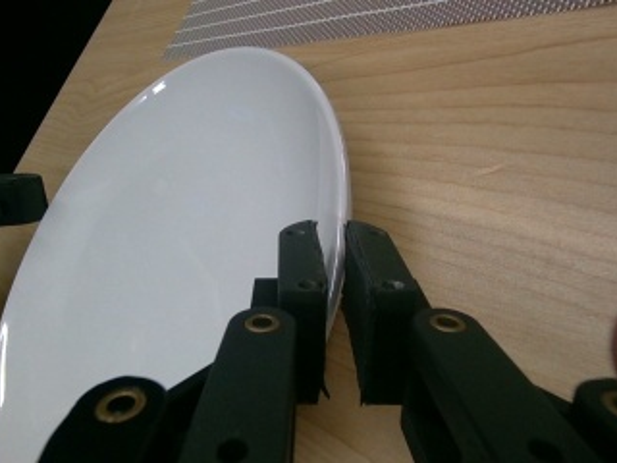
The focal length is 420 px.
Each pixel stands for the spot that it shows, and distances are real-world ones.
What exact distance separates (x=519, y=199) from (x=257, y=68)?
0.374 feet

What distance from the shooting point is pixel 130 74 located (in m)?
0.319

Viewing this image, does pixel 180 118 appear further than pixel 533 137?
Yes

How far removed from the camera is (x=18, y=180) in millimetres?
219

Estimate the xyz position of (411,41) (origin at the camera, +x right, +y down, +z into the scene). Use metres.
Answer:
(0.041, -0.075, 0.167)

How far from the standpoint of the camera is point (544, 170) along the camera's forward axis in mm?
120

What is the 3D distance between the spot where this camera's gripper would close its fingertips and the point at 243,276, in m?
0.060

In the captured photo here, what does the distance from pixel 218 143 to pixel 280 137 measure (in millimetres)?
42

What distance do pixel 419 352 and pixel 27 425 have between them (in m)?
0.192

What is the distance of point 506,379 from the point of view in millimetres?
57

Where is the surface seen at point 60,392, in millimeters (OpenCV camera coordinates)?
(-115, 75, 189)

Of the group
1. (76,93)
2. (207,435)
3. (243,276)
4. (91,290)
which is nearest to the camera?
(207,435)

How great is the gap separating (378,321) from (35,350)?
0.654 ft

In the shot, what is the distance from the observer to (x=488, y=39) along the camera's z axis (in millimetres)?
147

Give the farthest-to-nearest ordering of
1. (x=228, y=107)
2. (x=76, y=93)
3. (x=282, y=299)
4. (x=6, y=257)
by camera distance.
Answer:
(x=76, y=93)
(x=6, y=257)
(x=228, y=107)
(x=282, y=299)

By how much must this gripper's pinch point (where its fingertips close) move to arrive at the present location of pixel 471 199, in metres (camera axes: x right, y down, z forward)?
(0.044, -0.016, 0.016)

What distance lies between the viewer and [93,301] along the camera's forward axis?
209 millimetres

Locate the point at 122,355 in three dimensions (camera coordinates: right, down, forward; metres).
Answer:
(-0.082, 0.055, 0.182)

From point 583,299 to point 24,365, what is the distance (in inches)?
9.00

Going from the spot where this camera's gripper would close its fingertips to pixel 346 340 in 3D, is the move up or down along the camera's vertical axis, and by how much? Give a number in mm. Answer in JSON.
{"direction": "down", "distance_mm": 28}

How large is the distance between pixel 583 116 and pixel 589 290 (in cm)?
5.0

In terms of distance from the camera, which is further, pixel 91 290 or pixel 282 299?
pixel 91 290

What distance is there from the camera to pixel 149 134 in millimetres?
221

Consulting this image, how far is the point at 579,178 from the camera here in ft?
0.374

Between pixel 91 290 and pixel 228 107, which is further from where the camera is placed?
pixel 91 290

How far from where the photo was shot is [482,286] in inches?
4.61

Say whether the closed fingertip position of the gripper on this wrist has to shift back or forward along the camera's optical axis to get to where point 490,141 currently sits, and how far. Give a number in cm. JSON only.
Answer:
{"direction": "forward", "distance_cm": 2.0}
